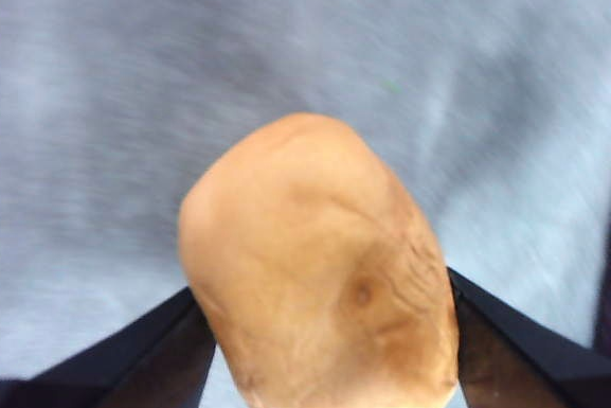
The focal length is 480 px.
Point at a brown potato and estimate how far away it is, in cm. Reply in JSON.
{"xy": [309, 254], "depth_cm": 9.1}
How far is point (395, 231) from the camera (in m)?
0.096
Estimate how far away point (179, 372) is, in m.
0.100
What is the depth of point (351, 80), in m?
0.141
